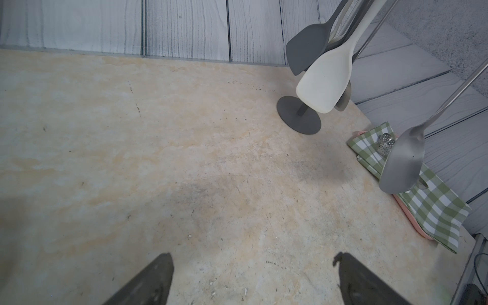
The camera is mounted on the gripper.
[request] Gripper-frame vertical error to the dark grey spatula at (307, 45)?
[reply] 12.9 centimeters up
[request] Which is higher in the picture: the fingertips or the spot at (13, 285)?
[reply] the fingertips
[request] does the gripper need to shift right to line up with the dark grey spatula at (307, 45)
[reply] yep
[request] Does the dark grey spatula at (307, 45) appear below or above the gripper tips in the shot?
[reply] above
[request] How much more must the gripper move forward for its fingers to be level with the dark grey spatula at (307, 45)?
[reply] 34.4 centimeters
